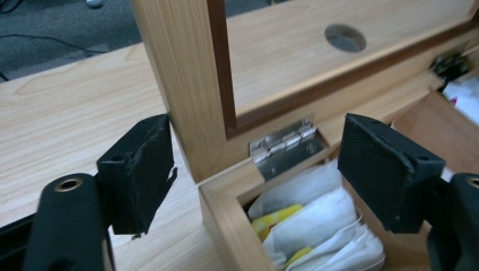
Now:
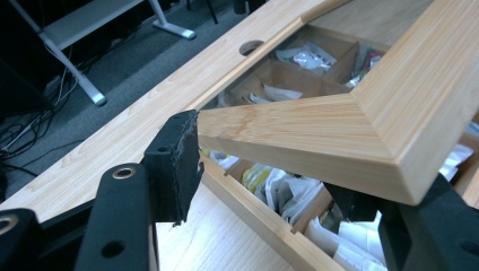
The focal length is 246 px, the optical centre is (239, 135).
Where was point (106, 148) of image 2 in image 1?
[69, 106]
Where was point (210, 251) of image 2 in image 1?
out of view
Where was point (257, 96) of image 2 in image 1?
hidden
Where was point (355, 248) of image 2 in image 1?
out of view
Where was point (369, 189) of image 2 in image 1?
on the gripper
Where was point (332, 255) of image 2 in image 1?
out of view
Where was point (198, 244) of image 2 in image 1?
out of view
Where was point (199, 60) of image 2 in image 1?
[261, 19]
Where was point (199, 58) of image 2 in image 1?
[262, 15]
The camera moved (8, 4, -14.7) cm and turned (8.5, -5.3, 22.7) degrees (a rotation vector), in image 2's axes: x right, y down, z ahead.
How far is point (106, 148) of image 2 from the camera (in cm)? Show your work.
Same point in image 1: (69, 106)
Lens distortion: small
Corrected for the turn = (69, 106) rotated by (-8.5, 5.3, -22.7) degrees = (107, 203)
Parallax in y = 203 - 148 = 55 px
Pixels from centre = 203 - 135 = 68 px
Depth = (focal length * move down - pixels from centre * move ahead) / parallax = (246 * 4 - 68 * (-14.7)) / 55 = (984 - (-999.6)) / 55 = 1983.6 / 55 = 36.1 cm
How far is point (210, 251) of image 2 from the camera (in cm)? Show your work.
Same point in image 1: out of view, so can't triangulate
Depth ≈ 24.2 cm
